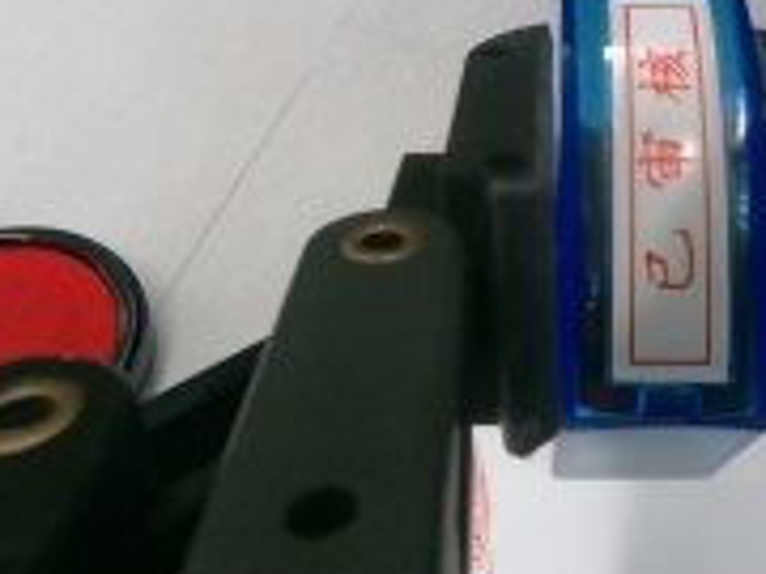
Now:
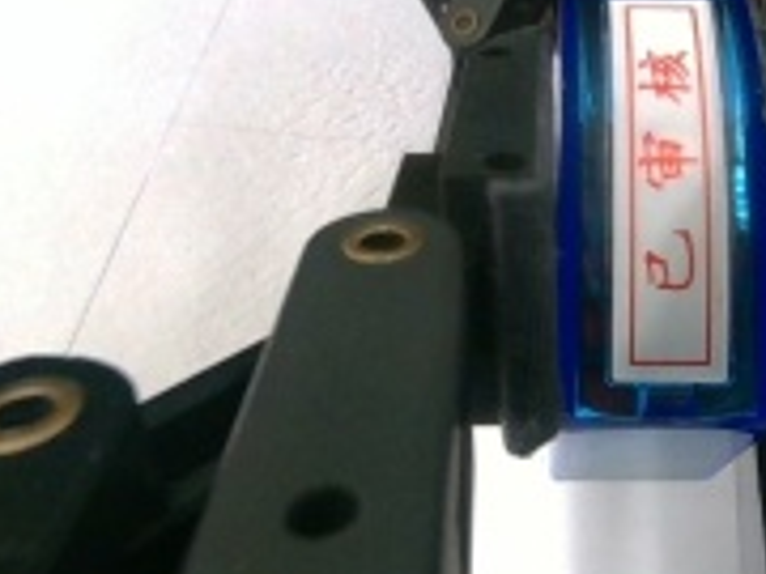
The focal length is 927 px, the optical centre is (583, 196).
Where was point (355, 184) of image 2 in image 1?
hidden
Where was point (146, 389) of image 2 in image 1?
[279, 276]
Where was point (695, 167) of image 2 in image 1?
moved
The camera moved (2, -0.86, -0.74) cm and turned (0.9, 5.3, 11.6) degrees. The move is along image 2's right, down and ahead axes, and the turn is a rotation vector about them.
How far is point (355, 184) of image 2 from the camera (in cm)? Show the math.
Same point in image 1: hidden, so can't triangulate
Depth ≈ 31.6 cm
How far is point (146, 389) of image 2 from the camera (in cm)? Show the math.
Same point in image 1: (279, 276)
Lens distortion: small
Without the rotation = (279, 276) rotated by (-0.9, -5.3, -11.6) degrees = (206, 364)
Parallax in x = 206 − 146 = 60 px
Pixels from centre = 206 − 583 = -377 px
Depth = (focal length × move right − pixels from centre × move ahead) / parallax = (927 × 2 − (-377) × (-0.74)) / 60 = (1854 − 278.98) / 60 = 1575.02 / 60 = 26.3 cm
